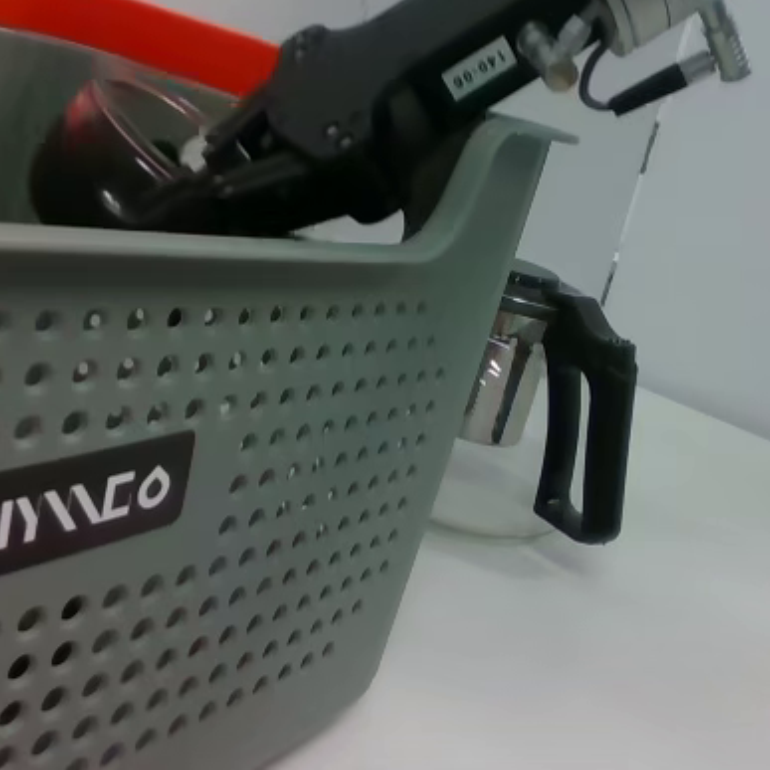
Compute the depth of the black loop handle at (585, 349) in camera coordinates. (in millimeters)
~531 millimeters
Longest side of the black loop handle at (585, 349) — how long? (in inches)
~4.3 inches
